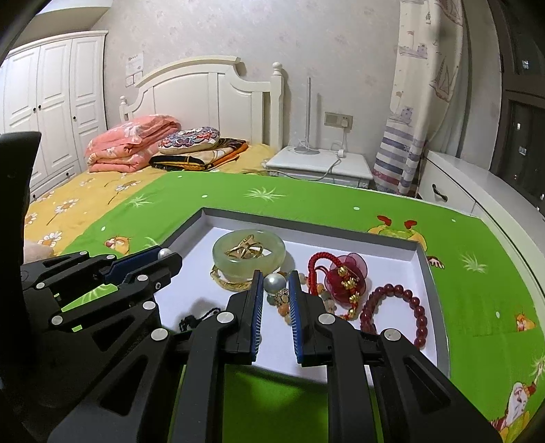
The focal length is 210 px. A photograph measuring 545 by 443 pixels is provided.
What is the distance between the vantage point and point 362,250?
0.238m

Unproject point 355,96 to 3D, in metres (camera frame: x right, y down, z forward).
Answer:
(0.495, -0.754, 1.044)

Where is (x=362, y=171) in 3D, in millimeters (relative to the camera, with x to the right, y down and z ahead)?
(436, -246, 951)

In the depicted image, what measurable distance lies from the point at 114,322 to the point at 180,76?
5.500 ft

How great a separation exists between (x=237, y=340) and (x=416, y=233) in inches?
12.55

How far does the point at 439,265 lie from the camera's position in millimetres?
217

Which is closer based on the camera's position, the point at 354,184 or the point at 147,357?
the point at 147,357

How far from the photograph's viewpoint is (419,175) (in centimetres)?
71.9

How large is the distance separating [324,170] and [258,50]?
3.035ft

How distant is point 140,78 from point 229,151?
1.295m

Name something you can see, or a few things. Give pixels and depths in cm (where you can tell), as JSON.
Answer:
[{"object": "jade bangle", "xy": [249, 254]}, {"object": "beaded bracelet", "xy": [398, 308]}, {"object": "green bedspread", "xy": [308, 198], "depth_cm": 36.8}, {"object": "white tray", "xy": [424, 260], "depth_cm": 19.2}]

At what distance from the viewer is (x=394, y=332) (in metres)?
0.061

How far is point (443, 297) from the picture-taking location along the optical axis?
0.571 feet

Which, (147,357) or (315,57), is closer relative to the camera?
(147,357)

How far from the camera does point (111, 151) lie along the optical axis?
105.1cm

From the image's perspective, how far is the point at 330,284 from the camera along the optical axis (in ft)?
0.591

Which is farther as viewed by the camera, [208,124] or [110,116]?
[110,116]

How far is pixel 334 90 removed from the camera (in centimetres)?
106.2
